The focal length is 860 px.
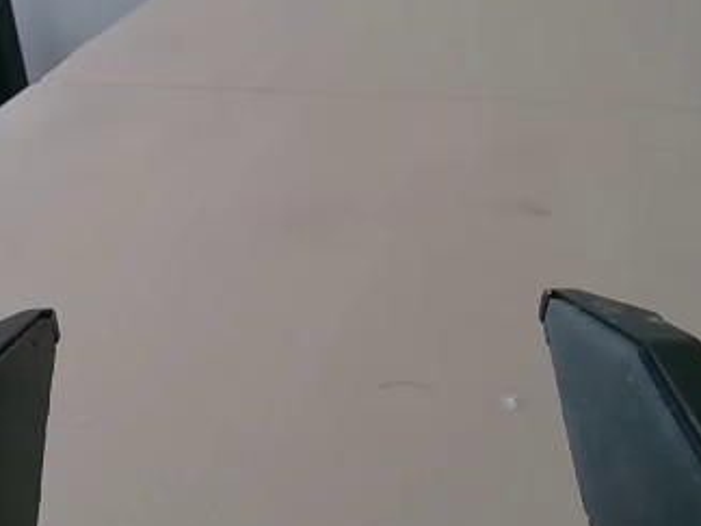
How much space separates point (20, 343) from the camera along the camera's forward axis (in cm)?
10.6

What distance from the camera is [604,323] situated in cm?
11.3

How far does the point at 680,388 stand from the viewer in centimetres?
9.7

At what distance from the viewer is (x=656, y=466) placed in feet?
0.31

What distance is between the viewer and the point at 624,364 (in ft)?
0.35
